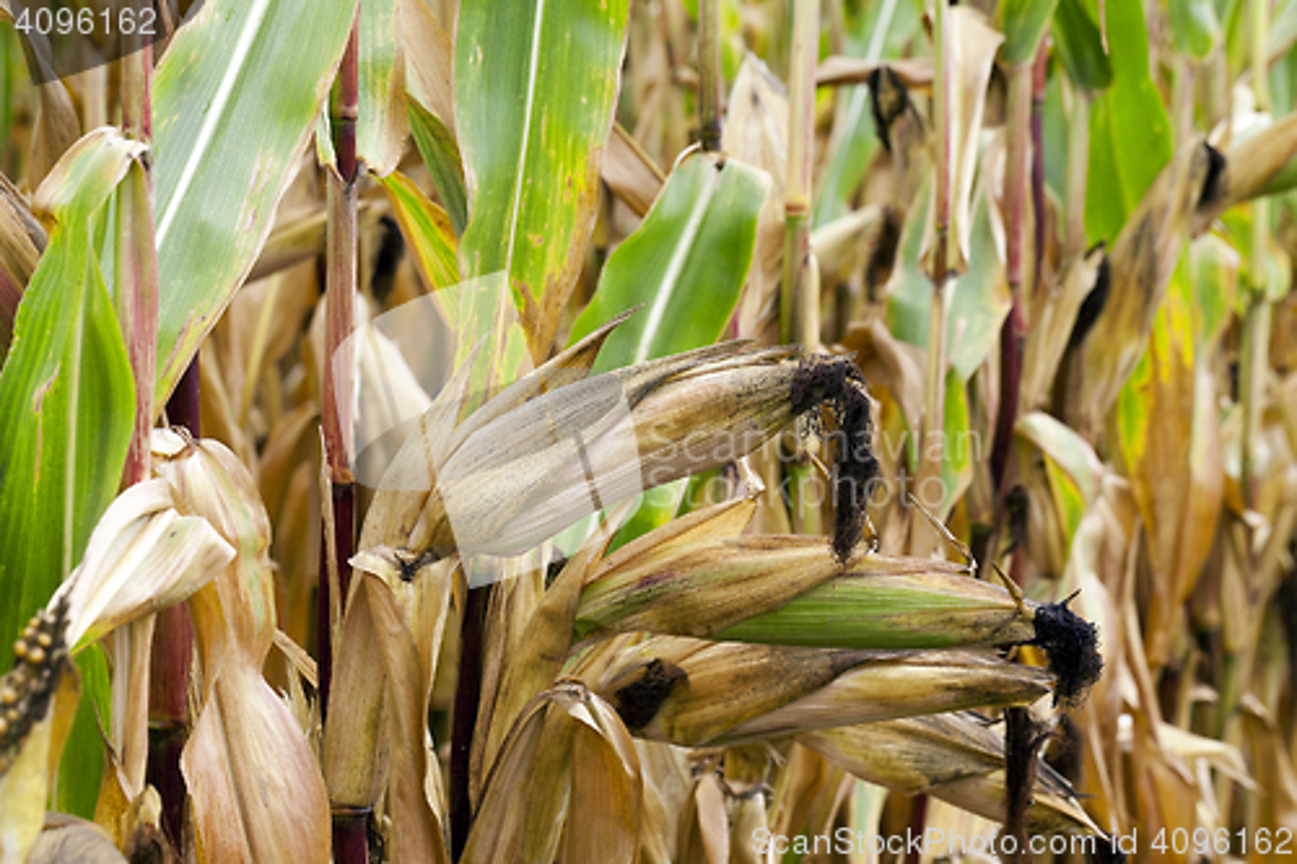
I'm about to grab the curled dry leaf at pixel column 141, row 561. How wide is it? roughly 5 centimetres
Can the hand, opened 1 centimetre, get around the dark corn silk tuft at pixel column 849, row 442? No.
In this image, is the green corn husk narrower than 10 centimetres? Yes.
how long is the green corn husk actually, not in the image It's 22 centimetres long.
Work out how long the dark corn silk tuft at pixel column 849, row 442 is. close to 9 centimetres
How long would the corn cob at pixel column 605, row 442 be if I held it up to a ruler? Around 23 centimetres, longest side.
